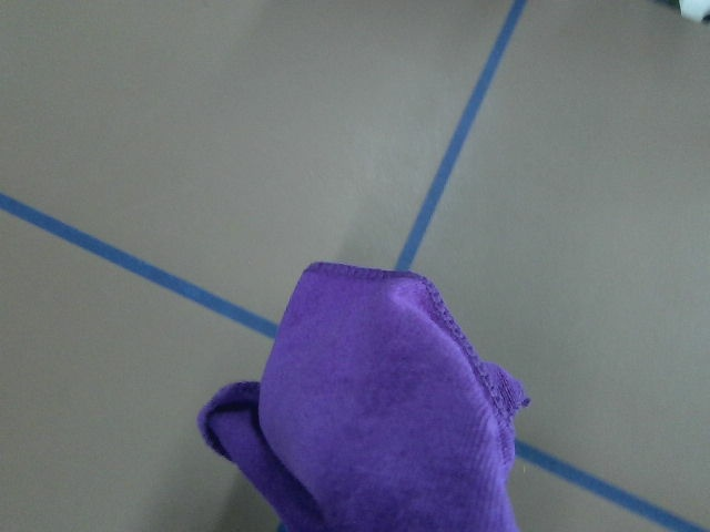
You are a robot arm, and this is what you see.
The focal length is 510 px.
What is the Euclidean distance between the surface at (614, 362) and the surface at (647, 180) (cm)? A rough figure will do. 14 cm
Range to the surface at (149, 30) (cm)? A rough figure will do. 39 cm
Next, the distance between the surface at (442, 343) and the surface at (149, 30). Answer in cm. A rough figure will do. 35 cm
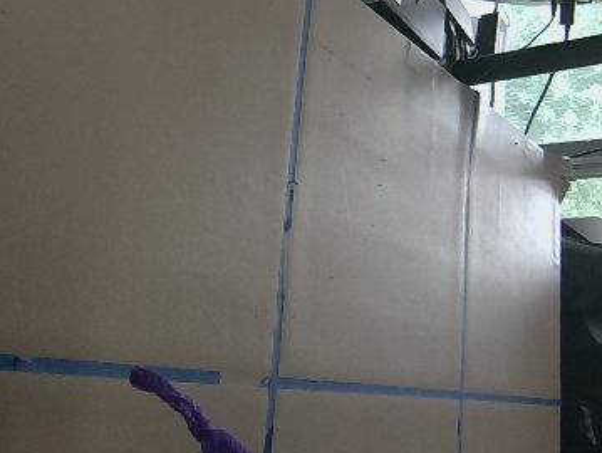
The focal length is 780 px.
What is the Euclidean distance between the surface at (272, 291) and the surface at (299, 307) (cm)? A rough figure will do. 4 cm
Range to the surface at (463, 378) (cm)? A rough figure will do. 102 cm
Next, the distance between the surface at (463, 378) and the surface at (143, 128). Answer in cm. A rough figure will do. 62 cm
